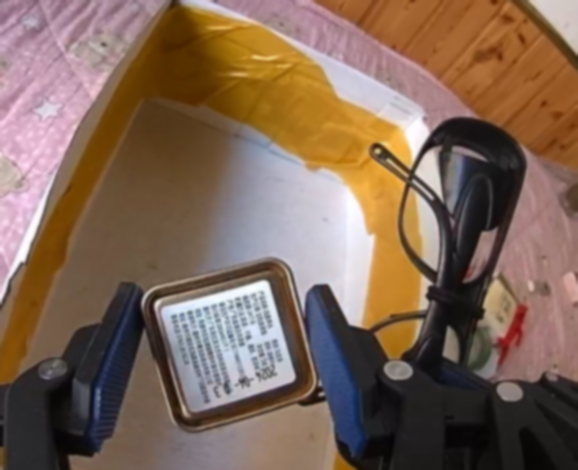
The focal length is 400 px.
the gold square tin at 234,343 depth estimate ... 4.4 inches
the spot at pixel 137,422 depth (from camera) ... 8.6 inches
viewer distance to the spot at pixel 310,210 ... 14.3 inches
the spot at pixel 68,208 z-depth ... 7.6 inches
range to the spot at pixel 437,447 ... 2.4 inches
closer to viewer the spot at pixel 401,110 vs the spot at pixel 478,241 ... the spot at pixel 478,241
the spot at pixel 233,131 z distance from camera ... 13.8 inches
